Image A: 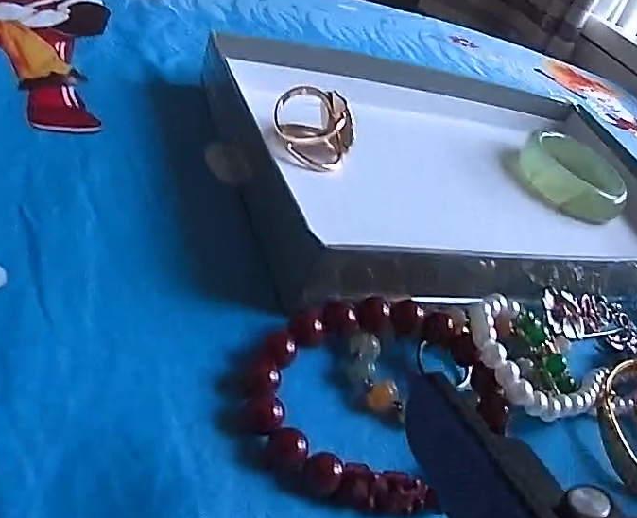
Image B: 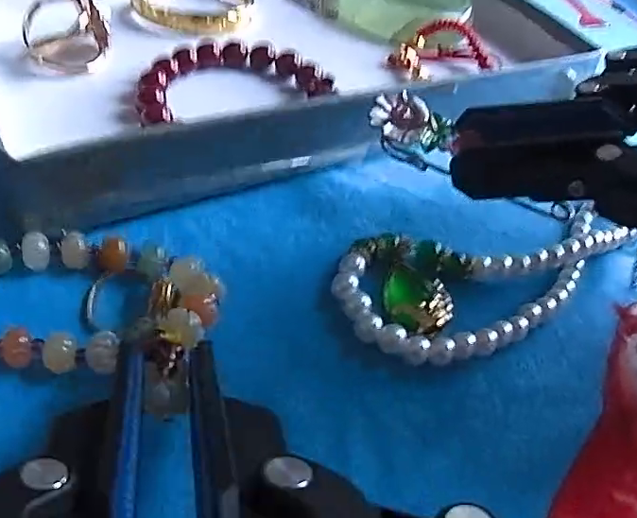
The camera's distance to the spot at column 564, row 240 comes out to 20.7 cm.
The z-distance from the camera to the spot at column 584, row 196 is 15.3 cm.
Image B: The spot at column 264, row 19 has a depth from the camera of 27.6 cm.
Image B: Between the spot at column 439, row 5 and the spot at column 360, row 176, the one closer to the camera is the spot at column 360, row 176.
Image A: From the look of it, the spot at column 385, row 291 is 19.5 cm from the camera.
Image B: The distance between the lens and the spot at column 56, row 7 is 24.3 cm.
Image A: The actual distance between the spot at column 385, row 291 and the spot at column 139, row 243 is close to 8.6 cm.
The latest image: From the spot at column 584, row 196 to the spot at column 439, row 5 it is 20.6 cm.
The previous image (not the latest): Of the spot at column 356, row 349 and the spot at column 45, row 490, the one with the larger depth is the spot at column 356, row 349.
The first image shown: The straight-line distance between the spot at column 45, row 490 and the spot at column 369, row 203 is 17.9 cm.
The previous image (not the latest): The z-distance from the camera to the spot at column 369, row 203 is 25.7 cm.
